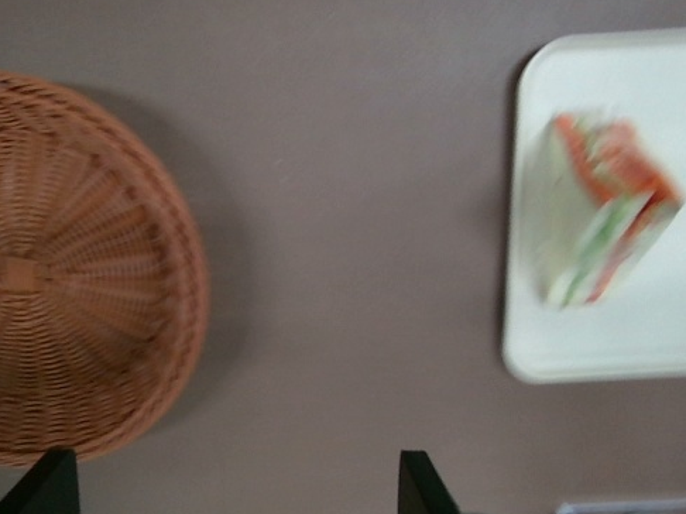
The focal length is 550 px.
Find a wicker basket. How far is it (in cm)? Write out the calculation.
Pixel: (17, 274)
Endpoints: (17, 75), (17, 463)
Size in the image = 463 - 75 = 388 px
True size ~ 28.8 cm
Distance from the camera = focal length * true size / size in the image = 550 * 28.8 / 388 = 40.8 cm
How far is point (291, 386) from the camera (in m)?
0.47
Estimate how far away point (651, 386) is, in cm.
46.8
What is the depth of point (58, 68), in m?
0.40
